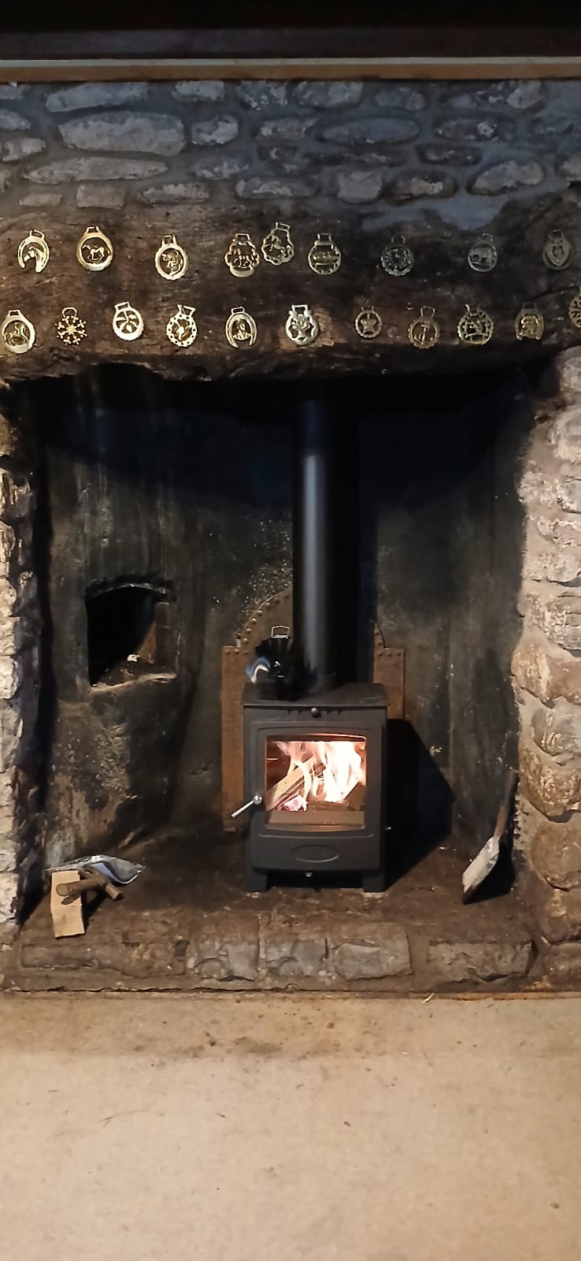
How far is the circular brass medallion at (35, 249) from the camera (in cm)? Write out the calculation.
Opposite edges: (35, 230), (35, 272)
True size ≈ 10.0 cm
Size in the image = 272 - 230 = 42 px
Focal length ≈ 930 px
Depth = focal length × true size / size in the image = 930 × 10.0 / 42 = 221.4 cm
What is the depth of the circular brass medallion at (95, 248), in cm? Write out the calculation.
Opposite edges: (94, 225), (94, 272)
True size ≈ 10.9 cm
Size in the image = 272 - 225 = 47 px
Depth = focal length × true size / size in the image = 930 × 10.9 / 47 = 215.7 cm
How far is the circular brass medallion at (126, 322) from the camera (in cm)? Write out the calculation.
Opposite edges: (127, 302), (127, 341)
True size ≈ 9.3 cm
Size in the image = 341 - 302 = 39 px
Depth = focal length × true size / size in the image = 930 × 9.3 / 39 = 221.8 cm
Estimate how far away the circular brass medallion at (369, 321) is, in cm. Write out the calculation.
Opposite edges: (367, 306), (367, 341)
True size ≈ 8.3 cm
Size in the image = 341 - 306 = 35 px
Depth = focal length × true size / size in the image = 930 × 8.3 / 35 = 220.5 cm
